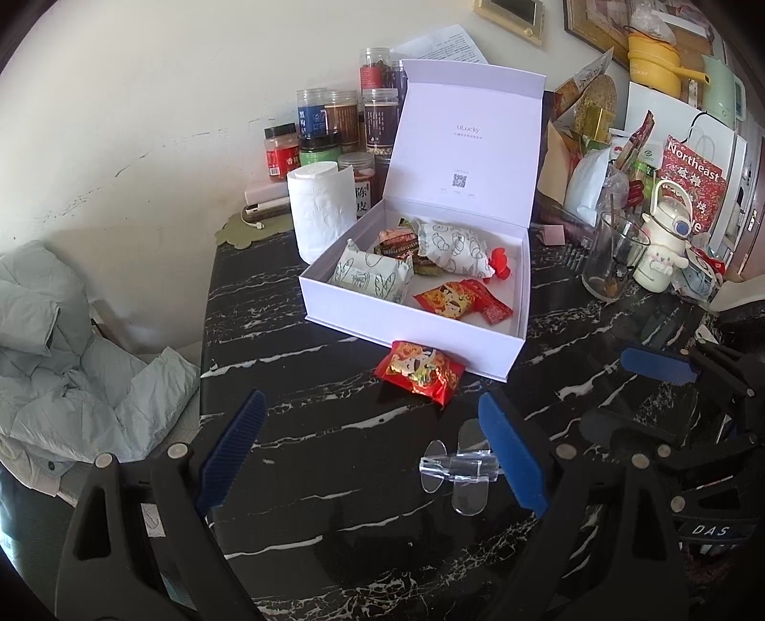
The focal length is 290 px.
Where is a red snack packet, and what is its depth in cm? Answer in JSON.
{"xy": [421, 370], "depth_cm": 24.2}
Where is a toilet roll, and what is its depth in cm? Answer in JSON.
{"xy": [321, 210], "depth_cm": 35.1}
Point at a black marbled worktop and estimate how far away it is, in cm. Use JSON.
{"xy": [297, 502], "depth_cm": 18.3}
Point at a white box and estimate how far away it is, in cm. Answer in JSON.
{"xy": [411, 330], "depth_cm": 26.7}
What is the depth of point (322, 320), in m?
0.319
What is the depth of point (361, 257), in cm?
31.4
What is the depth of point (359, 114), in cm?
44.7
